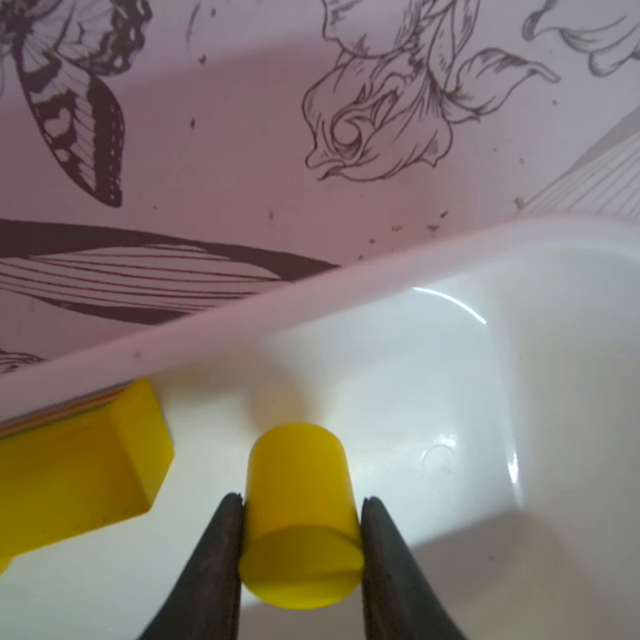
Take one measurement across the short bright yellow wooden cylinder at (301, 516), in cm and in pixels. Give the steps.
Physical span ≈ 2.6 cm
Edge pixels: (245, 516), (357, 516)
Span in pixels = 357 - 245 = 112 px
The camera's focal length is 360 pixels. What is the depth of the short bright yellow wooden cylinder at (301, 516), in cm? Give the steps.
Distance from the camera = focal length * physical span / span in pixels = 360 * 2.6 / 112 = 8.4 cm
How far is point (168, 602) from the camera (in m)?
0.062
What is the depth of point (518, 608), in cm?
13.1
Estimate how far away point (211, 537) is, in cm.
7.8
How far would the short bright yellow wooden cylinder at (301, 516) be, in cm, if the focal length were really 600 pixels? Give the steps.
Distance from the camera = focal length * physical span / span in pixels = 600 * 2.6 / 112 = 13.9 cm
